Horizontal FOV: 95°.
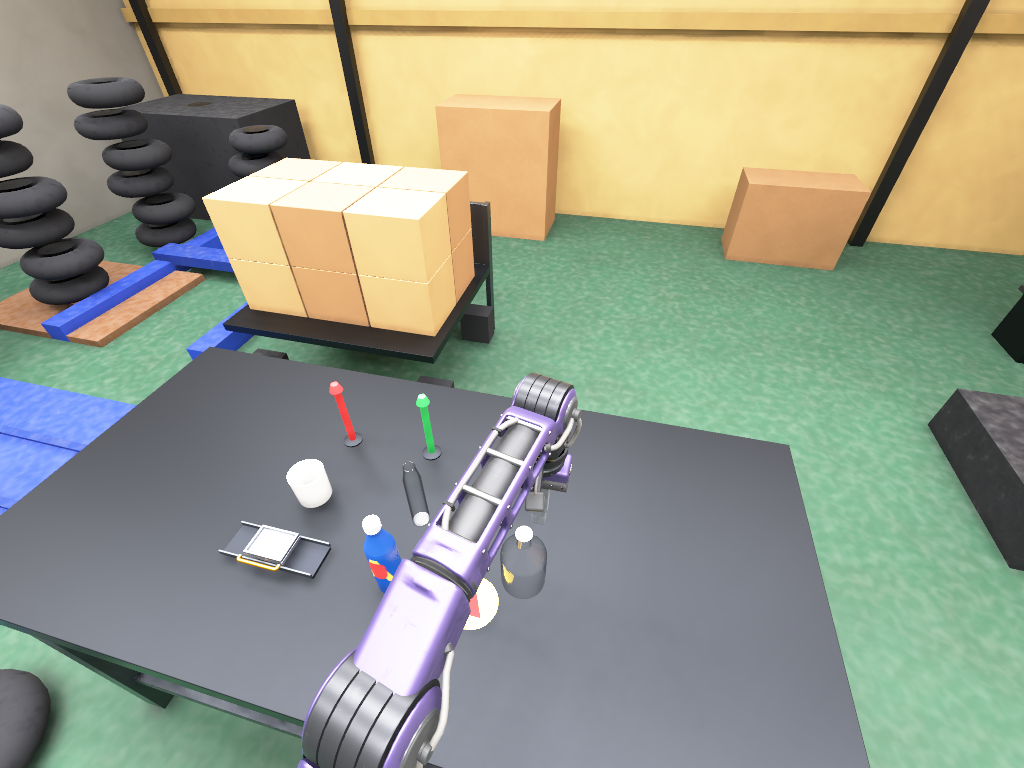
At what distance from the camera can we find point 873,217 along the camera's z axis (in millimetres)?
3797

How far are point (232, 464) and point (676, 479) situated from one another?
3.656 feet

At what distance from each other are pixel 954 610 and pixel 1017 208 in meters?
3.736

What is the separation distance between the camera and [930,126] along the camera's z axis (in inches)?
135.63

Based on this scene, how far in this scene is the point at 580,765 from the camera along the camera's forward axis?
2.390 ft

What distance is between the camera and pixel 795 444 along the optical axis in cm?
230.1

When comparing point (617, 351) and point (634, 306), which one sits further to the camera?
point (634, 306)

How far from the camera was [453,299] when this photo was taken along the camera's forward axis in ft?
7.690

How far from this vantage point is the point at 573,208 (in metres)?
4.486

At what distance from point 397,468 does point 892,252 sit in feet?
15.024

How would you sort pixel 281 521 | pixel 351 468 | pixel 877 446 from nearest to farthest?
pixel 281 521, pixel 351 468, pixel 877 446

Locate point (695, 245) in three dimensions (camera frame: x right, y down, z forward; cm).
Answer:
(157.6, -118.9, 399.9)

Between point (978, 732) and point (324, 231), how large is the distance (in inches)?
112.11

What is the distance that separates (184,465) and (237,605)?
45.5 cm

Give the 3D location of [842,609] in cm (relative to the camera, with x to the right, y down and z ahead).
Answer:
(120.8, 82.5, 170.3)

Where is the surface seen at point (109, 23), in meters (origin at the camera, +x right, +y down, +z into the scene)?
(-3.644, -3.264, 4.216)

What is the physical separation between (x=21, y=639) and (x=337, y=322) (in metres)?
1.618

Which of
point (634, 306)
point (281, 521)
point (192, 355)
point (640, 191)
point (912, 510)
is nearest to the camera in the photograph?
point (281, 521)

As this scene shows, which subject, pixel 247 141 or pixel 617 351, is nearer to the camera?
pixel 617 351

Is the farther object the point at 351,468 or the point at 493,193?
the point at 493,193

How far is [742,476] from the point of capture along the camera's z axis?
1146 mm

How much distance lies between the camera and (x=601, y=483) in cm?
113.2

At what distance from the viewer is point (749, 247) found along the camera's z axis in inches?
145.25
